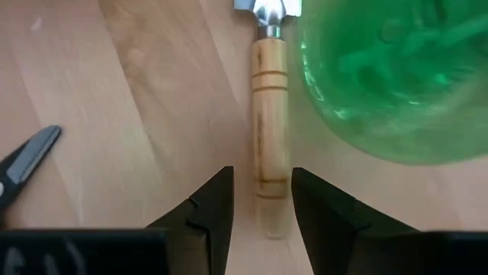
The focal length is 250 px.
Operator: Point to the wooden tool handle.
Robot: (271, 137)
